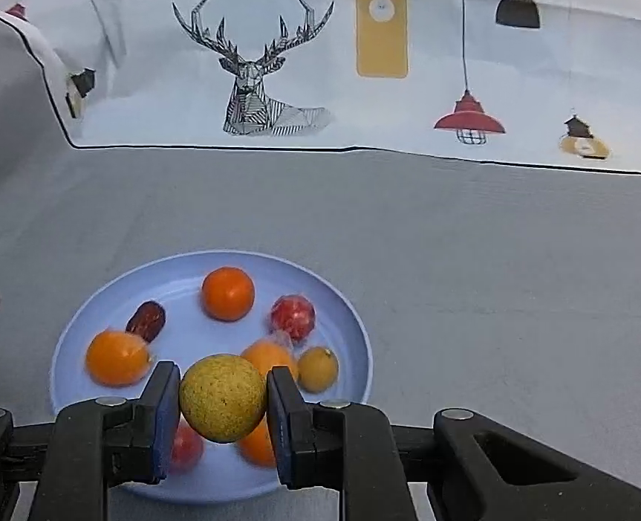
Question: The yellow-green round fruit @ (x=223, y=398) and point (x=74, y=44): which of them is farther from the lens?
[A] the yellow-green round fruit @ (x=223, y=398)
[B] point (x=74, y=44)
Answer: [B] point (x=74, y=44)

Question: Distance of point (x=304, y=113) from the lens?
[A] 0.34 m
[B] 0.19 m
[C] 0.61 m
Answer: [C] 0.61 m

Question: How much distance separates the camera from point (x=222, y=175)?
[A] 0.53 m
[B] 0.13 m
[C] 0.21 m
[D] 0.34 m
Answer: [A] 0.53 m

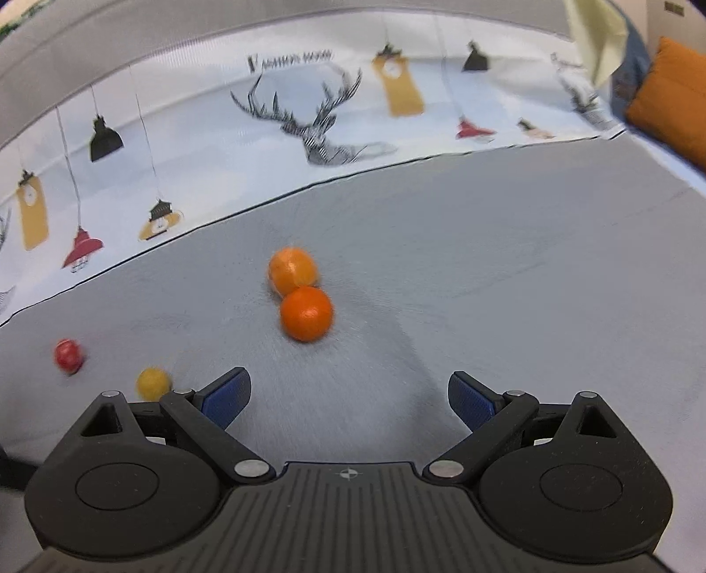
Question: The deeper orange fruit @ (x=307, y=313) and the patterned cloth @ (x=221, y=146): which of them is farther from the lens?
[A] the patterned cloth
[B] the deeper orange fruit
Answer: [A] the patterned cloth

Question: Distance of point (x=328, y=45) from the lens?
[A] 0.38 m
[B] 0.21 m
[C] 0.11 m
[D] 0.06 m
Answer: [A] 0.38 m

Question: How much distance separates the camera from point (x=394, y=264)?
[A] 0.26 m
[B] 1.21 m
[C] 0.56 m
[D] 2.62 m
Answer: [A] 0.26 m

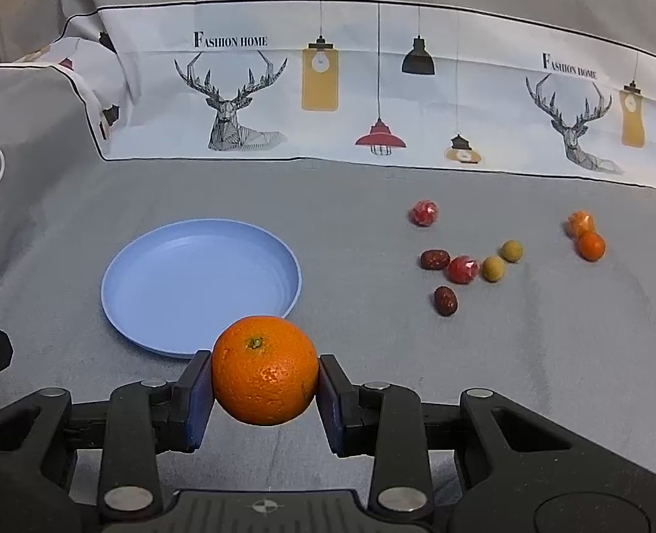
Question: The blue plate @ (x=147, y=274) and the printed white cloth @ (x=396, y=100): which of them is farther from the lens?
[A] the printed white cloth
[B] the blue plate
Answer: [A] the printed white cloth

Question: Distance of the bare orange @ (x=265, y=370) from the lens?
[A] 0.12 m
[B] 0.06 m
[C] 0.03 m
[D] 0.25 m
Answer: [A] 0.12 m

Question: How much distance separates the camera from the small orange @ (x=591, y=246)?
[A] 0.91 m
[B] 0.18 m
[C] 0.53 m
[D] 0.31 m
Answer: [C] 0.53 m

